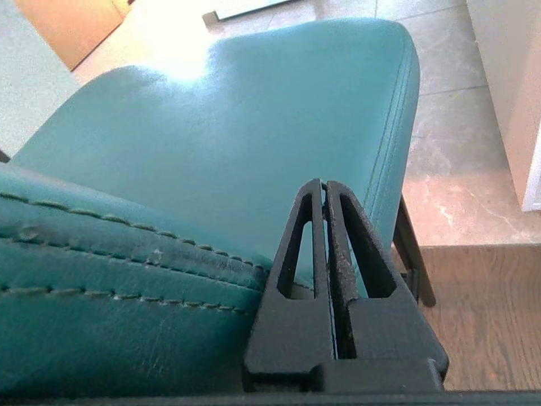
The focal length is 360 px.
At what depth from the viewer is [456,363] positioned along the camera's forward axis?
637mm

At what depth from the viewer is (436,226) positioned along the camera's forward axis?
83.8cm

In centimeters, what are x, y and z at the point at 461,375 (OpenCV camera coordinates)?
(34.2, 30.9, 62.5)

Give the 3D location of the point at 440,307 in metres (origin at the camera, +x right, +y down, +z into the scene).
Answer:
(0.347, 0.213, 0.716)

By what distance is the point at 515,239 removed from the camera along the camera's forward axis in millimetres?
747

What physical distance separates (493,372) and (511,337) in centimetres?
7.5

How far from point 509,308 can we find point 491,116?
590 mm

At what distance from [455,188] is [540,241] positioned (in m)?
0.227

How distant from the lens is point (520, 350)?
61.3cm

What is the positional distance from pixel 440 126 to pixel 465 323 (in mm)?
611

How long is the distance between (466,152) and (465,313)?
46.5 cm

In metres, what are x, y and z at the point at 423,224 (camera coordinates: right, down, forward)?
(0.370, 0.053, 0.855)

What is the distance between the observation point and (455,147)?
97.9 centimetres

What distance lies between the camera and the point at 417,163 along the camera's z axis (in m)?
0.989

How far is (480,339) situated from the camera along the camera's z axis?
650 millimetres

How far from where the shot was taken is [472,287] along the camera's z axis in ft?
2.349

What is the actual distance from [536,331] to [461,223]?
0.274 metres

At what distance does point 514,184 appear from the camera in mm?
820
